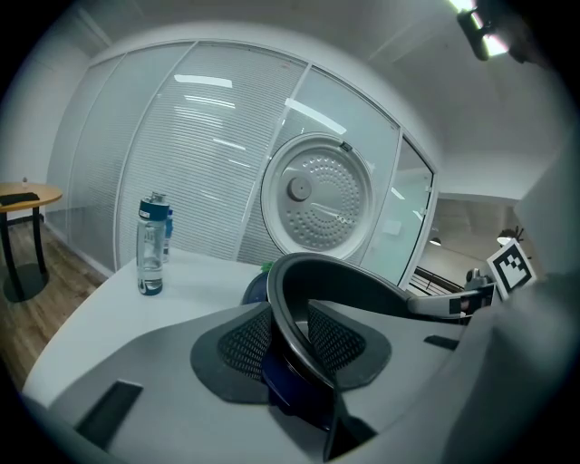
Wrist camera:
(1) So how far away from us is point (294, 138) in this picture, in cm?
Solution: 20.7
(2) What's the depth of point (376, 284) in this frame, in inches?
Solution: 7.9
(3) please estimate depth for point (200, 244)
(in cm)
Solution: 85.9
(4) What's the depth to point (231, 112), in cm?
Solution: 71.6
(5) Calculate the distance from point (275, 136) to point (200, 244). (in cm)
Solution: 90.5
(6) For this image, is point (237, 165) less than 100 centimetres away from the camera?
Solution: yes
